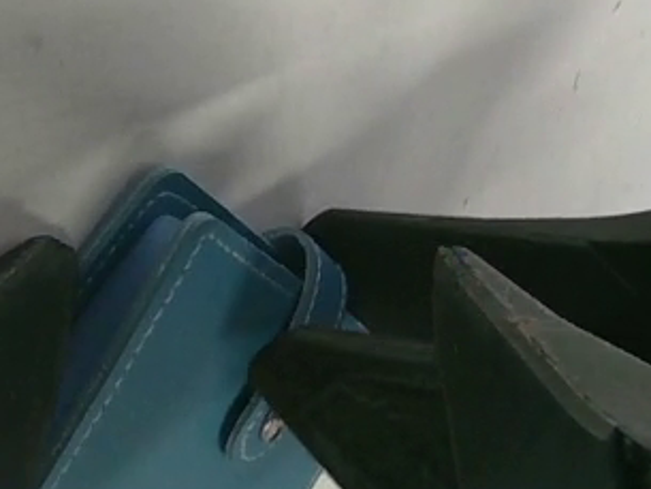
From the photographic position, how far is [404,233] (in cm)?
20.5

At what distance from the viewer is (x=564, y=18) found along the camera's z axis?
27.5 centimetres

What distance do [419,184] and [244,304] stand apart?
0.312ft

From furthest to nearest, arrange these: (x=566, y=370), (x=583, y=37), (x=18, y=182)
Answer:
(x=583, y=37) > (x=18, y=182) > (x=566, y=370)

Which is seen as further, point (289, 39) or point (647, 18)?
point (647, 18)

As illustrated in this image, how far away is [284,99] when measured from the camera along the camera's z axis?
0.589ft

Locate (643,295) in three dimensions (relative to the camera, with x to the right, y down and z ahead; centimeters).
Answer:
(6.9, 1.1, 20.7)

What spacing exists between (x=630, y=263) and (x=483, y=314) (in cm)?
10.2

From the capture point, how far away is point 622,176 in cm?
41.5

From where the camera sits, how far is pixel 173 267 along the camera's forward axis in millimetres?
150

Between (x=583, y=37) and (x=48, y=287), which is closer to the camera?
(x=48, y=287)

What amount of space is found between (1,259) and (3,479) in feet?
0.10

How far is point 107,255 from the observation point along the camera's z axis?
153mm

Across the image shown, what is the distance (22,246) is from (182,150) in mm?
36

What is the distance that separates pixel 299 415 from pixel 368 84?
7.6 cm

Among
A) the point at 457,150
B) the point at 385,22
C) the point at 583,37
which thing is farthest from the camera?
the point at 583,37

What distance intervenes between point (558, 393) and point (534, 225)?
4.99 inches

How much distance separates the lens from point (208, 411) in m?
0.17

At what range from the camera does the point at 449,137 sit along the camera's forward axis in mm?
250

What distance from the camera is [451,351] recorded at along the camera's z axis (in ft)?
0.44

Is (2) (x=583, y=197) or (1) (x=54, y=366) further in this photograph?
(2) (x=583, y=197)

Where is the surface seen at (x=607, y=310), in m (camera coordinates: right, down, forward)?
(0.062, 0.014, 0.209)

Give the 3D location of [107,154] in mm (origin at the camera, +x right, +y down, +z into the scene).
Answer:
(-35, -15, 147)
